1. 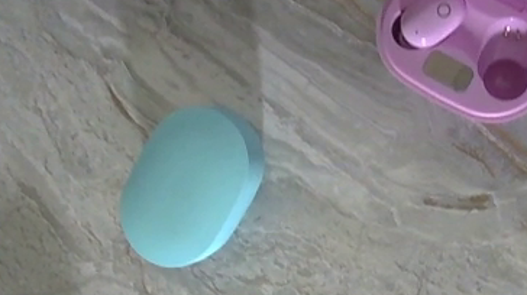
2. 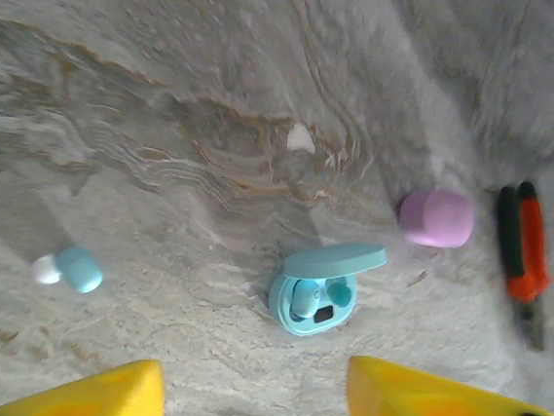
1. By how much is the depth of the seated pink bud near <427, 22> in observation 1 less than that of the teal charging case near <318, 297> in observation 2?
4.0 cm
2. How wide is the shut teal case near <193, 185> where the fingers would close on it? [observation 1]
4.2 cm
